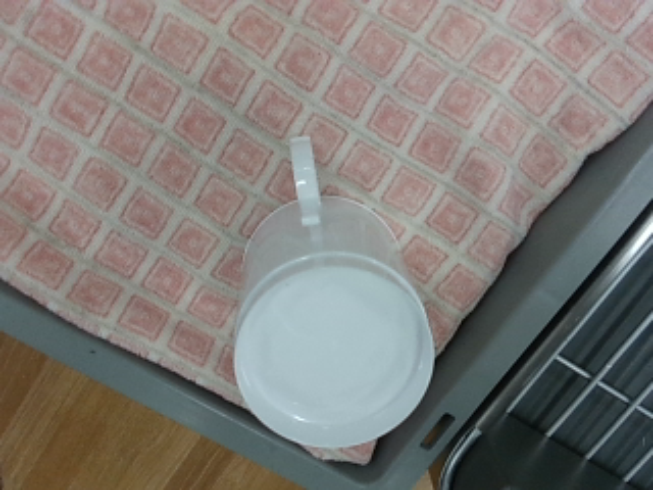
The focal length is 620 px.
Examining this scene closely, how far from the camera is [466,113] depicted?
260 mm

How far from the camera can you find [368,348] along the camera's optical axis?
21.0 centimetres

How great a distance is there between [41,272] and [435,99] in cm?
17.7

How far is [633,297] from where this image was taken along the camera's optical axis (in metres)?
0.356

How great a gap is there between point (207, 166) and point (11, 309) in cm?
9.7

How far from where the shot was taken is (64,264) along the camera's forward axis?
0.263 metres

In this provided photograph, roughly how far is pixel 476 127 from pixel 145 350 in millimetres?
167

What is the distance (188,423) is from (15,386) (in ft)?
0.614

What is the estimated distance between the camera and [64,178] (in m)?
0.261

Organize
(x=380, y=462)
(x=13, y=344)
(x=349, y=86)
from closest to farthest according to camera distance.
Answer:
(x=349, y=86) → (x=380, y=462) → (x=13, y=344)

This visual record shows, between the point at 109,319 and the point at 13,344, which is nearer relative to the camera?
the point at 109,319

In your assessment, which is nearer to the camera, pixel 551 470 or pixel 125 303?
pixel 125 303

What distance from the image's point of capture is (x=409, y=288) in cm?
20.5

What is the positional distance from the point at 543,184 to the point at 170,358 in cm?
17.6

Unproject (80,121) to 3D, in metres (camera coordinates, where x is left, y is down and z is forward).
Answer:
(0.104, -0.050, 0.255)

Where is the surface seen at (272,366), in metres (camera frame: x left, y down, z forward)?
(0.022, 0.041, 0.208)

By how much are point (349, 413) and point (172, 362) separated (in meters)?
0.090

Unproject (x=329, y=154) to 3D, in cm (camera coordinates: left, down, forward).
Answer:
(0.3, -3.7, 25.9)

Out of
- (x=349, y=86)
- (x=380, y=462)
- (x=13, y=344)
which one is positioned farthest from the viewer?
(x=13, y=344)

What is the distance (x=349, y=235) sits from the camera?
225 millimetres

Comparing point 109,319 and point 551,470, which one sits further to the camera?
point 551,470

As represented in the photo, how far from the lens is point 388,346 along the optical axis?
21.0 cm

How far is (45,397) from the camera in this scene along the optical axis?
39.9 cm
